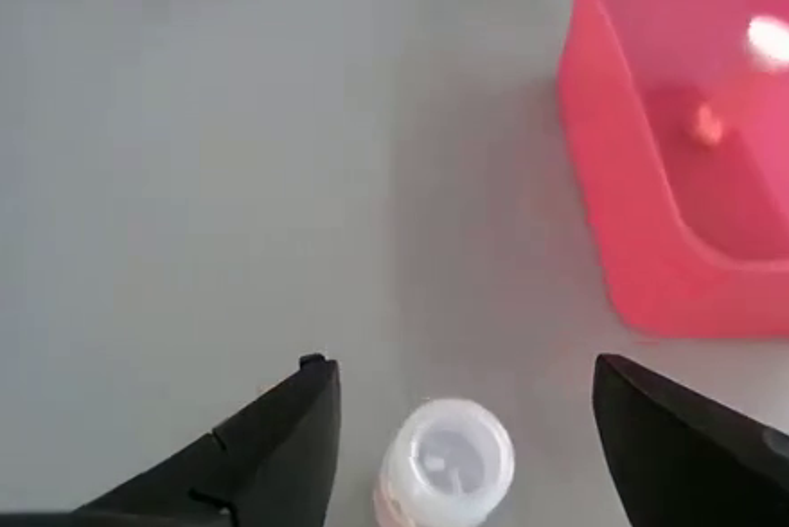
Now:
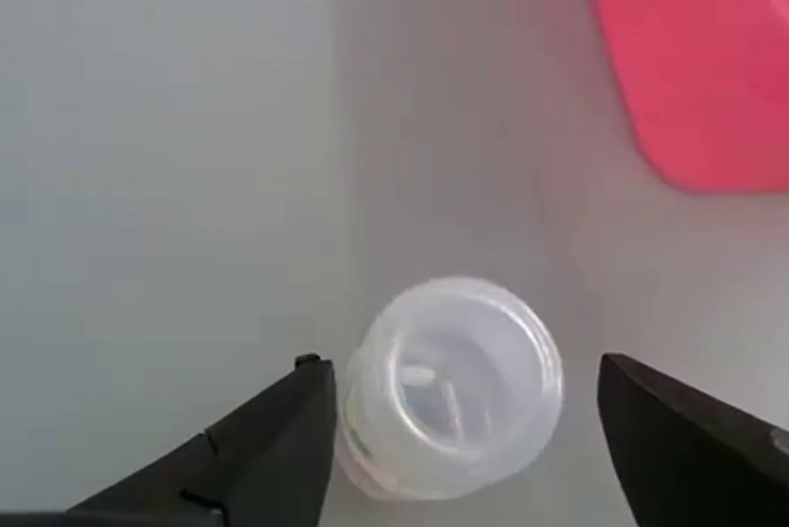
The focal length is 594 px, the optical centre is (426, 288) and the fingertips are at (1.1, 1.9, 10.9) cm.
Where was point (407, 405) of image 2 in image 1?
[426, 476]
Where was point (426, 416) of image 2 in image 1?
[439, 486]
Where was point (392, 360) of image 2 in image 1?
[414, 443]
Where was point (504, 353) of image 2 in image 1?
[484, 449]
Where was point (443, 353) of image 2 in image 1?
[450, 448]
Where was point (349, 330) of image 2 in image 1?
[387, 426]
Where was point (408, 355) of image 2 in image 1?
[427, 446]
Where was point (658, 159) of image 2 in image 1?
[627, 315]
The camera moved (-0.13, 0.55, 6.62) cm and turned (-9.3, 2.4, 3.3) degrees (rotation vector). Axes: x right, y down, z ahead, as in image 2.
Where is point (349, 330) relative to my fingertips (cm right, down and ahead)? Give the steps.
Same point in image 1: (387, 426)
Lens distortion: small
Without the rotation = (387, 426) rotated by (9.3, -2.4, -3.3) degrees = (368, 330)
Parallax in x = 368 - 349 = 19 px
Pixels from centre = 368 - 426 = -58 px
Depth = (focal length · move right - pixels from centre · move ahead) / parallax = (594 · (-0.13) - (-58) · 6.62) / 19 = (-77.22 - (-383.96)) / 19 = 306.74 / 19 = 16.1 cm
Right of the camera = (x - centre x) · depth / focal length = (349 - 426) · 16.1 / 594 = -2.1 cm
Down from the camera = (y - centre y) · depth / focal length = (330 - 288) · 16.1 / 594 = 1.1 cm
Offset = (right, down, depth) - fingertips = (-2.1, 1.1, 16.1) - (1.1, 1.9, 10.9) = (-3.2, -0.8, 5.2) cm
Between the fingers? no
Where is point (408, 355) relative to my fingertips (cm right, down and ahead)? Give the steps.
Same point in image 1: (427, 446)
Lens distortion: small
Without the rotation = (427, 446) rotated by (9.3, -2.4, -3.3) degrees = (409, 347)
Parallax in y = 347 - 355 = -8 px, too small to triangulate
Depth by eye ≈ 10.7 cm
Right of the camera = (x - centre x) · depth / focal length = (408 - 426) · 10.7 / 594 = -0.3 cm
Down from the camera = (y - centre y) · depth / focal length = (355 - 288) · 10.7 / 594 = 1.2 cm
Offset = (right, down, depth) - fingertips = (-0.3, 1.2, 10.7) - (1.1, 1.9, 10.9) = (-1.4, -0.7, -0.2) cm
Between the fingers? yes
